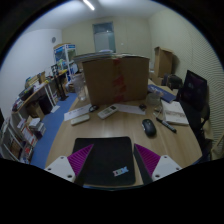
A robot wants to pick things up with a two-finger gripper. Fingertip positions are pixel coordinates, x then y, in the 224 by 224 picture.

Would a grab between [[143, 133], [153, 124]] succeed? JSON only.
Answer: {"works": true}

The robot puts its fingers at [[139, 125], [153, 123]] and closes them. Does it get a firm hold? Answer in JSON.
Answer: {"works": true}

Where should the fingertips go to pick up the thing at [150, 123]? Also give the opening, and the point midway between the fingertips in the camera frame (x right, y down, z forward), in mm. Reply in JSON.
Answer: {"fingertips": [[139, 128], [154, 124]], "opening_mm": 87, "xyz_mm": [177, 74, 409]}

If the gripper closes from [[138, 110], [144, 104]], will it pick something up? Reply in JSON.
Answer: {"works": true}

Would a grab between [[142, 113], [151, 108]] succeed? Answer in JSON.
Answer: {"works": false, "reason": "misses"}

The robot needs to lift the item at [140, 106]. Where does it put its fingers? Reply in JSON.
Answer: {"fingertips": [[136, 108], [148, 106]]}

